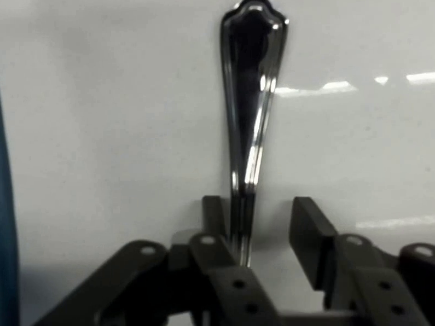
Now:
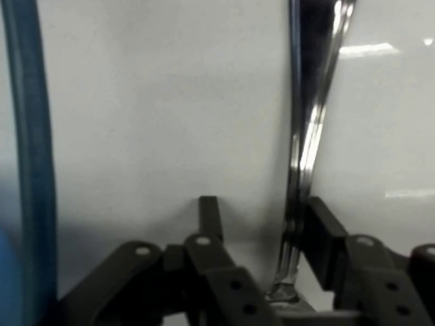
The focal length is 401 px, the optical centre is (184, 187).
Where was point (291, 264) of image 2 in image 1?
hidden
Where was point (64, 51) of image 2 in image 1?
[18, 108]
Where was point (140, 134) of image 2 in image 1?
[91, 183]
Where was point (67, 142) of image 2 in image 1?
[22, 192]
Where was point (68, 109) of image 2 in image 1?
[22, 161]
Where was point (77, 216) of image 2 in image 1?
[33, 263]
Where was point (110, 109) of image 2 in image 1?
[62, 160]
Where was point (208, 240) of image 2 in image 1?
on the gripper
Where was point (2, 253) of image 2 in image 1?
out of view
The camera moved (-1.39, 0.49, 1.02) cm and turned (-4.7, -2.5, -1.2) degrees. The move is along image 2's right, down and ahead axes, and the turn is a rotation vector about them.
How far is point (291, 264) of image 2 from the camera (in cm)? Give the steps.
In image 1: hidden, so can't triangulate
Depth by eye ~ 18.0 cm
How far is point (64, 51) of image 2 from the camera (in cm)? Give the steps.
In image 1: (18, 108)
Lens distortion: small
Without the rotation = (18, 108) rotated by (4.7, 2.5, 1.2) degrees = (37, 72)
Parallax in x = 37 - 64 = -27 px
Pixels from centre = 37 - 184 = -147 px
Depth = (focal length * move right - pixels from centre * move ahead) / parallax = (401 * (-1.39) - (-147) * 1.02) / (-27) = (-557.39 - (-149.94)) / (-27) = -407.45 / (-27) = 15.1 cm
